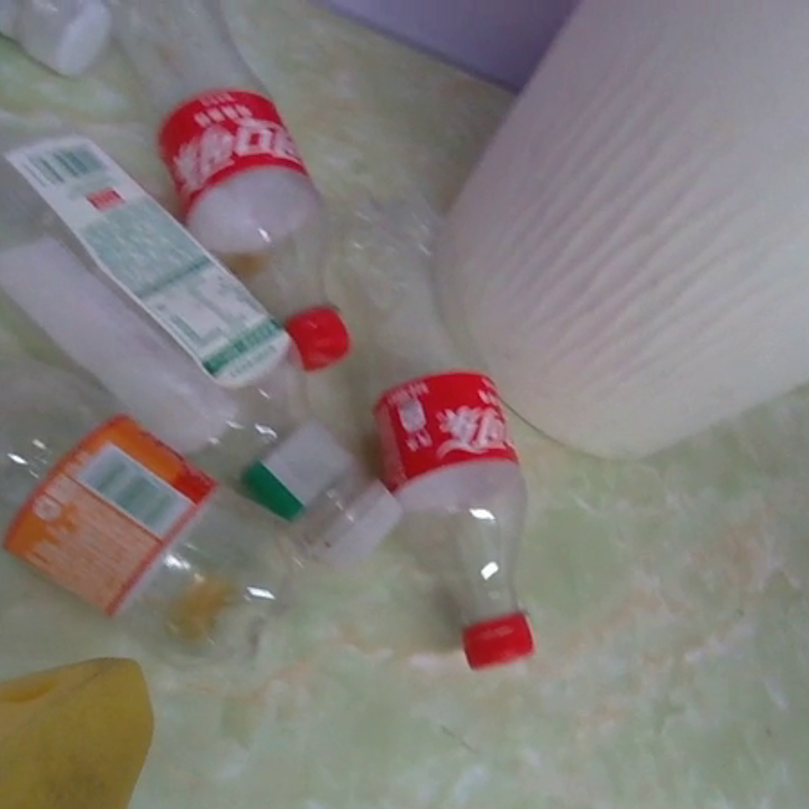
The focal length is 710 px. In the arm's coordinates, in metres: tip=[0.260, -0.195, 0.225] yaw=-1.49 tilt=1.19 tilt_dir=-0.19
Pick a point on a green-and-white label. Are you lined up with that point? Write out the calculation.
Green-and-white label: pixel (132, 238)
Going straight down, the gripper lands at: (159, 801)
Offset right in the image ≈ -0.072 m
Offset up in the image ≈ 0.179 m
Image right, in the arm's axes = (cos(yaw), sin(yaw)) = (cos(-1.49), sin(-1.49)) = (0.081, -0.997)
Image up, in the arm's axes = (-sin(yaw), cos(yaw)) = (0.997, 0.081)
Move = offset right · image right + offset up · image up = -0.072 · (0.081, -0.997) + 0.179 · (0.997, 0.081) = (0.173, 0.086) m
New position = tip + move = (0.260, -0.195) + (0.173, 0.086) = (0.433, -0.109) m
Distance to move = √(0.173² + 0.086²) = 0.193 m
Lined up (within 0.02 m)? 0.193 ≥ 0.02, so no
